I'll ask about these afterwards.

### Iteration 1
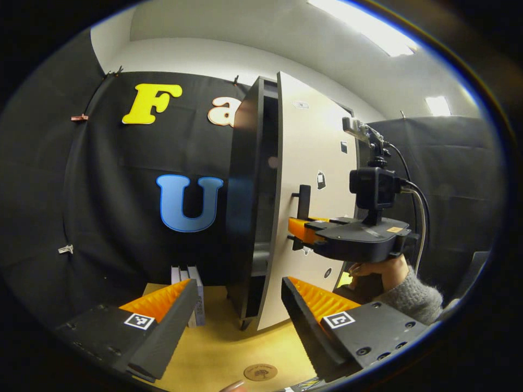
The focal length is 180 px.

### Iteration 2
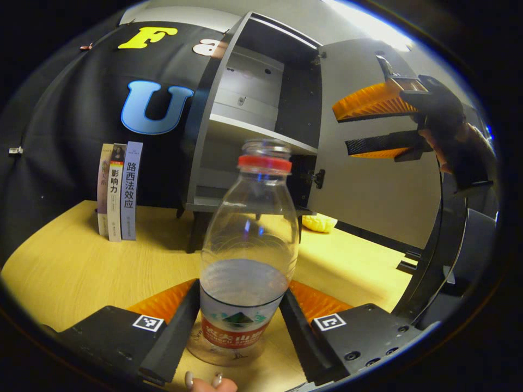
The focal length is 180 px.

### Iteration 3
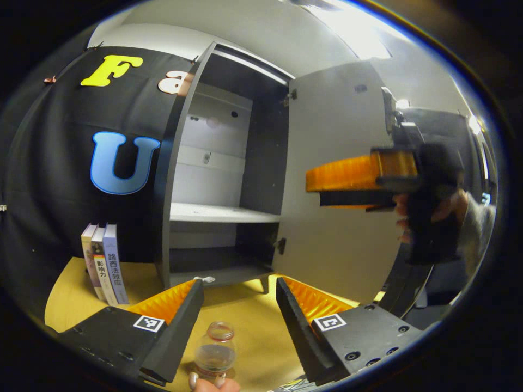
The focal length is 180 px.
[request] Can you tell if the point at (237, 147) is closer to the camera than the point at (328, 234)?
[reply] Nope.
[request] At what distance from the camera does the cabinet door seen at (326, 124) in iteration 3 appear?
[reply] Maybe 44.8 cm.
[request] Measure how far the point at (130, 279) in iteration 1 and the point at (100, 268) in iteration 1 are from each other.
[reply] Around 18.7 cm, point to point.
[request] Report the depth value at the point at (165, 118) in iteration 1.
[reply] Depth: 69.5 cm.
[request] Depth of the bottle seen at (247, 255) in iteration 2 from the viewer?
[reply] 9.3 cm or so.
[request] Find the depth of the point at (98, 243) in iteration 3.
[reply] That's 24.6 cm.
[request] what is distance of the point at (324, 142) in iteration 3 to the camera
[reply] Approximately 45.3 cm.
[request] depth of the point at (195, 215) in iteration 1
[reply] 79.6 cm, roughly.
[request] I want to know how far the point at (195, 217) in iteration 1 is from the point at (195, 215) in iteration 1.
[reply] Estimated: 1.3 cm.
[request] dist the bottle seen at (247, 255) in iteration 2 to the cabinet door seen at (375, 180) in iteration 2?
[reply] That's roughly 39.1 cm.
